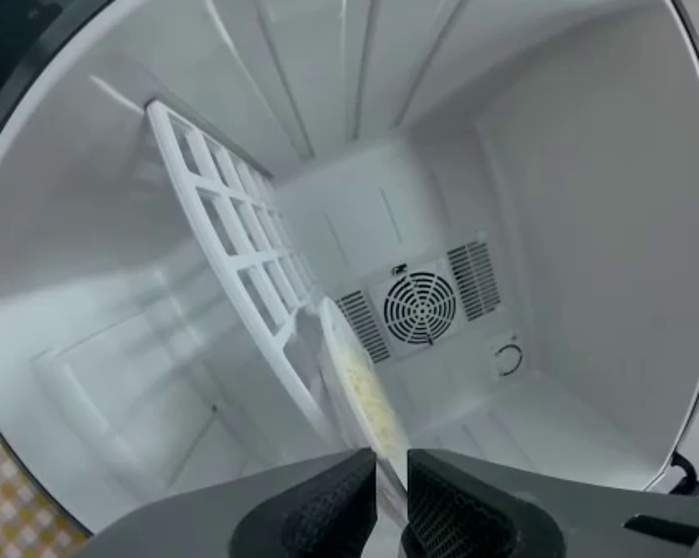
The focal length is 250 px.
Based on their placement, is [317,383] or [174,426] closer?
[317,383]

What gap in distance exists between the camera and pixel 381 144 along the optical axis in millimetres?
233

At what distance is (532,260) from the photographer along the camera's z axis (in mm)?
227

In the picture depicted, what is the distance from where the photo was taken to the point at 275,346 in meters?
0.093

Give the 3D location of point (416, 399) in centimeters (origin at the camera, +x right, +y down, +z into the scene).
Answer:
(8.3, 15.1, 28.1)

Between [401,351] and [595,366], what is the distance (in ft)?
0.681

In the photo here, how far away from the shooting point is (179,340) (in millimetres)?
242

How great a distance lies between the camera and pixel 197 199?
0.282ft

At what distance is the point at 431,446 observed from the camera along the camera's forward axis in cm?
25.8

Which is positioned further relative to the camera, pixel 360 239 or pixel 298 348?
pixel 360 239

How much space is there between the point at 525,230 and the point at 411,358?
0.621ft

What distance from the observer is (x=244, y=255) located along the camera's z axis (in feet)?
0.350

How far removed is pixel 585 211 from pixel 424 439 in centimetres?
31.1

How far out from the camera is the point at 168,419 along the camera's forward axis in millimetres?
180

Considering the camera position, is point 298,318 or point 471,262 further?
point 471,262

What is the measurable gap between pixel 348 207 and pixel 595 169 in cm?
20.7

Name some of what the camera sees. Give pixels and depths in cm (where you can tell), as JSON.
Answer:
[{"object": "fan grille", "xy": [418, 303], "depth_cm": 25.4}, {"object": "plate", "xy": [348, 378]}]

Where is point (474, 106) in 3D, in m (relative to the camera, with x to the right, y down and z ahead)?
(0.108, -0.166, 0.200)
